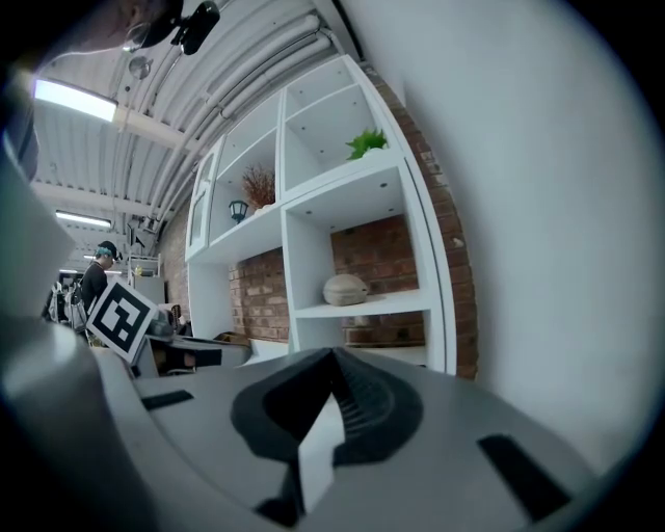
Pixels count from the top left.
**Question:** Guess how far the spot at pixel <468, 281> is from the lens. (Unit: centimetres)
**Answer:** 43 centimetres

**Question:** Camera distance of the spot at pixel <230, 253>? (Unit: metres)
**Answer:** 0.63 metres

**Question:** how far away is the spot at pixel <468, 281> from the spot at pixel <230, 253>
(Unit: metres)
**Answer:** 0.94 metres

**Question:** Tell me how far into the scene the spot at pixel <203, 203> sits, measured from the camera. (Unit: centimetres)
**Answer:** 59 centimetres

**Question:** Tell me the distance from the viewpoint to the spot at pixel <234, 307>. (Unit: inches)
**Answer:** 36 inches

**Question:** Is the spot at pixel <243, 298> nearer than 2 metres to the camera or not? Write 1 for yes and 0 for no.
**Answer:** 1

